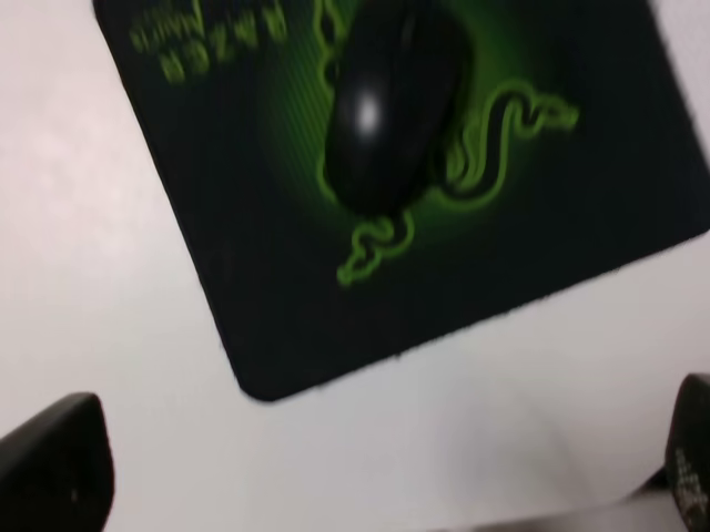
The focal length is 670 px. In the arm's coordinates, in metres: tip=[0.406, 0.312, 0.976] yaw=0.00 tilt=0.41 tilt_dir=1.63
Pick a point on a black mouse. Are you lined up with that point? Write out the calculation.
Black mouse: pixel (405, 60)
Going straight down, the gripper lands at: (377, 326)
Offset right in the image ≈ 0.014 m
Offset up in the image ≈ 0.132 m
Image right, in the arm's axes = (cos(yaw), sin(yaw)) = (cos(0.00), sin(0.00)) = (1.000, 0.000)
Image up, in the arm's axes = (-sin(yaw), cos(yaw)) = (0.000, 1.000)
Move = offset right * image right + offset up * image up = 0.014 * (1.000, 0.000) + 0.132 * (0.000, 1.000) = (0.014, 0.132) m
Goal = tip + move = (0.406, 0.312) + (0.014, 0.132) = (0.420, 0.444) m
Distance to move = sqrt(0.014^2 + 0.132^2) = 0.133 m
Lined up (within 0.02 m)? 0.133 >= 0.02, so no
